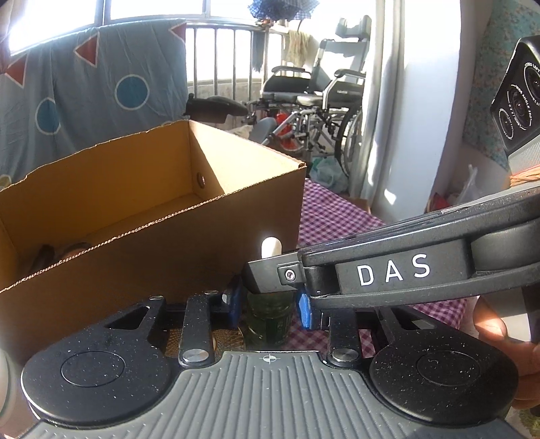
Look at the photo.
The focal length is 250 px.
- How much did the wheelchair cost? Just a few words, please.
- The photo can't tell me.
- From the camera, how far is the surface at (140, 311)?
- It's roughly 8 centimetres from the lens.
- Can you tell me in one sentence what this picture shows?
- A black gripper reaches in from the right beside an open brown box on a table, with a wheelchair in the background near a window.
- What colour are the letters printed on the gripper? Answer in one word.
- White
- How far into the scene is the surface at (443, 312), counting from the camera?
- I'd say 19 centimetres.
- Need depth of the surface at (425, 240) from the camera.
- It's 5 centimetres away.
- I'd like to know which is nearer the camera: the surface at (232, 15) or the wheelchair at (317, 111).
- It's the wheelchair at (317, 111).
